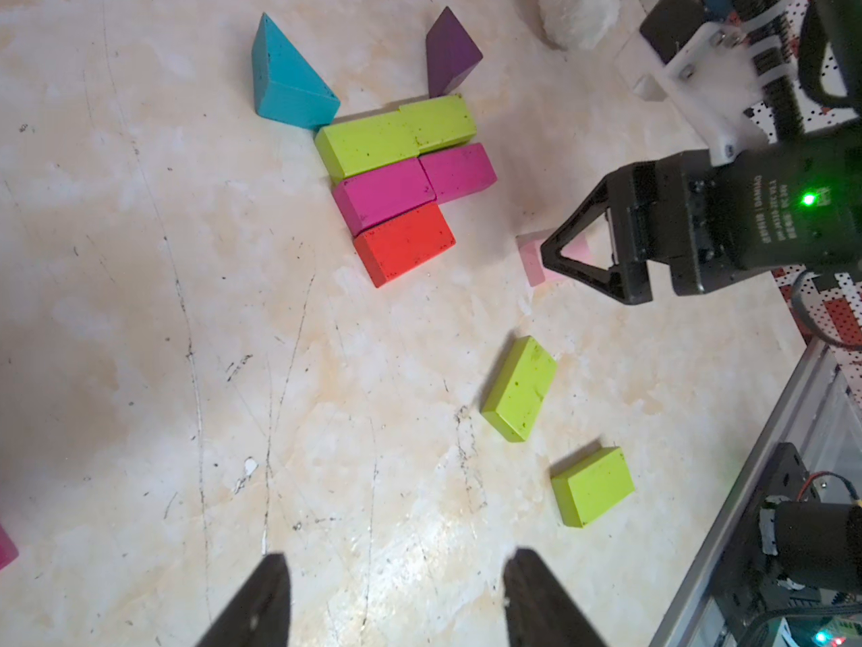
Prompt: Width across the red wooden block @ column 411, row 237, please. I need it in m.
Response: 0.030 m wide.

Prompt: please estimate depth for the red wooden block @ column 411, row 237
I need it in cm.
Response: Around 27.3 cm.

